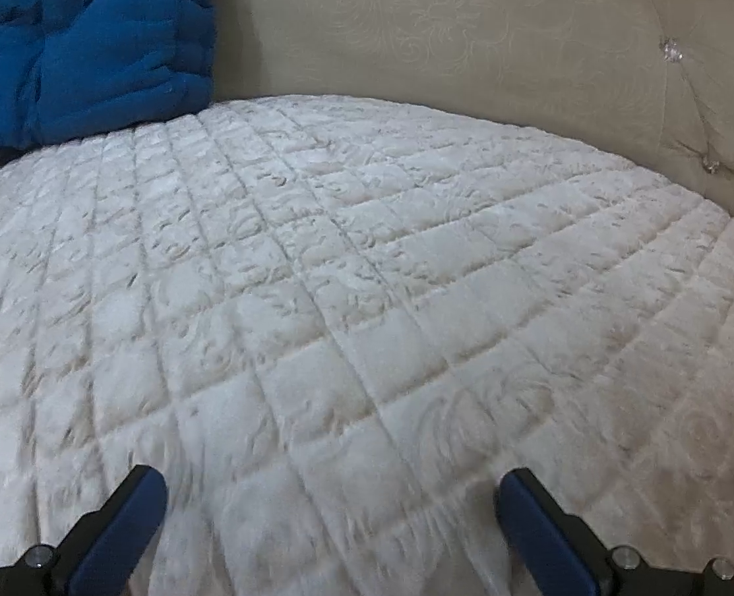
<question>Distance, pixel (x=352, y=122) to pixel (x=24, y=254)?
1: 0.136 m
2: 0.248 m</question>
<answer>2</answer>
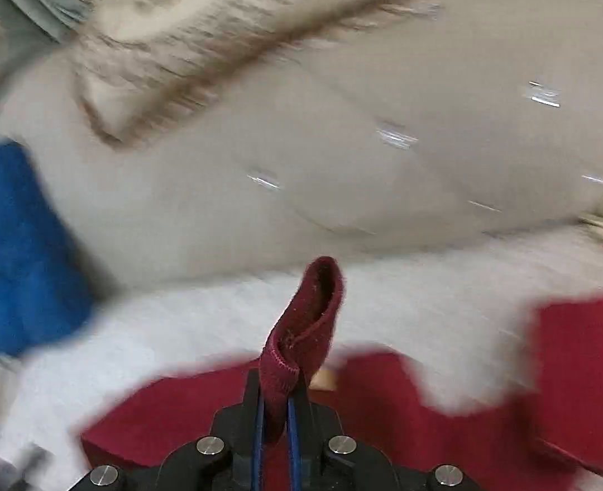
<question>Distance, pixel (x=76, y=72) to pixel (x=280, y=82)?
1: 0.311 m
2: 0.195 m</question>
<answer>1</answer>
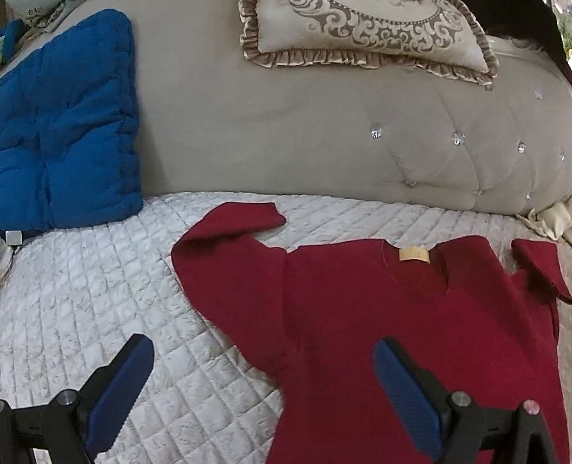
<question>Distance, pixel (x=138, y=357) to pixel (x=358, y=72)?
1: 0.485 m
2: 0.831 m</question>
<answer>1</answer>
